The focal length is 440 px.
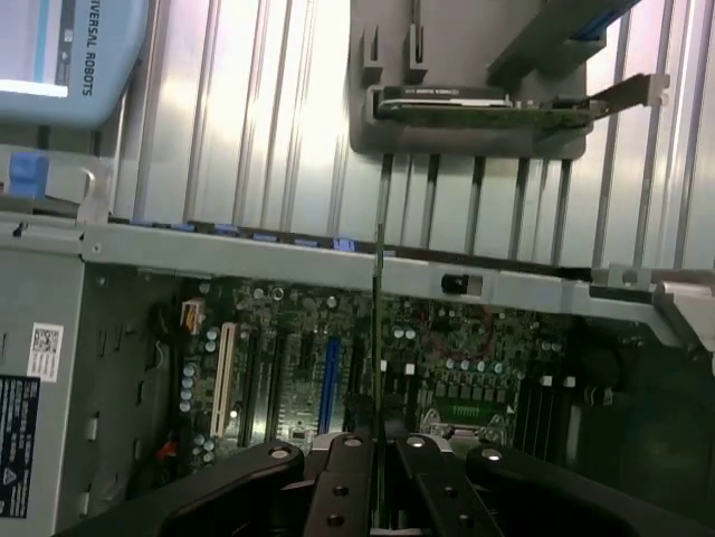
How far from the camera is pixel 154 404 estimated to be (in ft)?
1.030

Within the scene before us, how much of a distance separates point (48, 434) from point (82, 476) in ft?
0.118

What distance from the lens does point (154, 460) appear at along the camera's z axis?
29.4 cm

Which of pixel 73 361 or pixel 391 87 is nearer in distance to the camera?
pixel 73 361

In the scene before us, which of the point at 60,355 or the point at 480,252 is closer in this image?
the point at 60,355

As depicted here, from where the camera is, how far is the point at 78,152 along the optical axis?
34.8 centimetres

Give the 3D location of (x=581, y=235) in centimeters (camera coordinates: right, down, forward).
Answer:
(20.2, -3.4, 39.4)

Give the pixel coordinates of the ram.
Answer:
(380, 326)

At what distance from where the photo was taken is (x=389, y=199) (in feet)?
1.240

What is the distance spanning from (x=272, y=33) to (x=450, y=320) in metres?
0.281

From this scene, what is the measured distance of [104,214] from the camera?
0.228 meters

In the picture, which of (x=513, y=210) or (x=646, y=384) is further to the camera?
(x=513, y=210)

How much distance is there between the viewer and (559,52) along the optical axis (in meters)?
0.352

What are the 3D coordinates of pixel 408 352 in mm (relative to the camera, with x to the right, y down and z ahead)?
(42, 65, 359)

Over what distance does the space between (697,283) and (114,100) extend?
39.3cm

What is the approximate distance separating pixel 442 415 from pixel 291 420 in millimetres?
125

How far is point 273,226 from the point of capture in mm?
367

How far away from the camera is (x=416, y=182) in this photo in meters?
0.380
